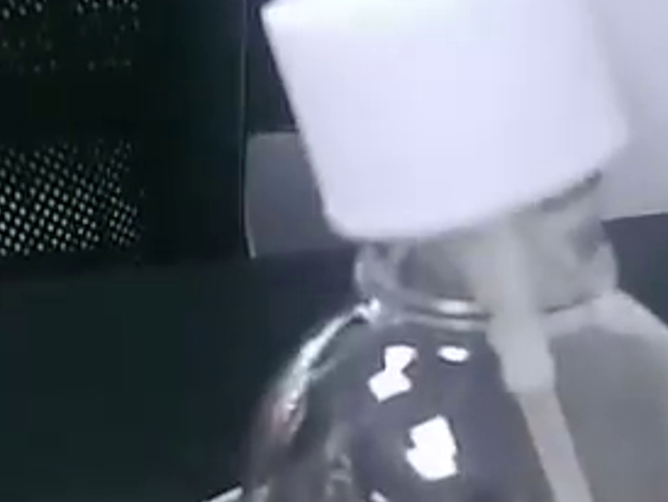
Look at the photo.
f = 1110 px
[INFO] the spot at pixel (32,361) to the spot at pixel (498,430) depth separation (centimeters): 23
[INFO] line length the spot at pixel (35,374) to the spot at pixel (498,430) (centimeters): 25
[INFO] less depth (the spot at pixel (496,405) vs the spot at pixel (35,374)): spot at pixel (496,405)
[INFO] depth of the spot at pixel (32,427) (centimeters): 29
[INFO] the spot at pixel (476,476) range from camera (centimeters): 9
[INFO] lens-to-spot at pixel (162,344) distance (centimeters): 33
